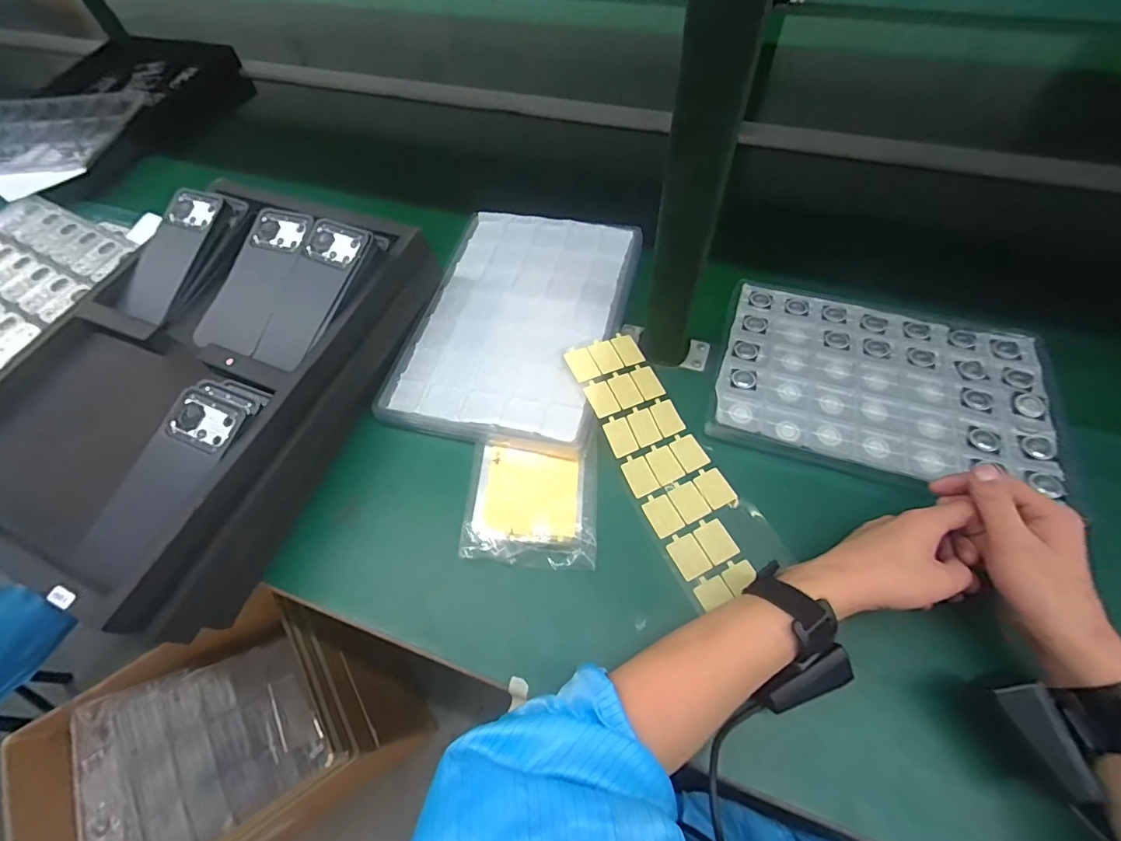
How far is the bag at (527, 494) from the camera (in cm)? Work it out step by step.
Endpoints: (468, 502), (596, 502)
True span ~ 12.1 cm
Span in pixels = 596 - 468 = 128 px
Focal length ~ 480 px
Distance = focal length * true span / span in pixels = 480 * 12.1 / 128 = 45.4 cm
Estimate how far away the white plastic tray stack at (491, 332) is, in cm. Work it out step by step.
Endpoints: (537, 217), (475, 441)
True span ~ 26.7 cm
Span in pixels = sqrt((537 - 475)**2 + (441 - 217)**2) = 232 px
Distance = focal length * true span / span in pixels = 480 * 26.7 / 232 = 55.2 cm
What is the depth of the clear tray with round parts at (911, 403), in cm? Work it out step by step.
Endpoints: (717, 373), (1061, 437)
True span ~ 36.3 cm
Span in pixels = sqrt((1061 - 717)**2 + (437 - 373)**2) = 350 px
Distance = focal length * true span / span in pixels = 480 * 36.3 / 350 = 49.8 cm
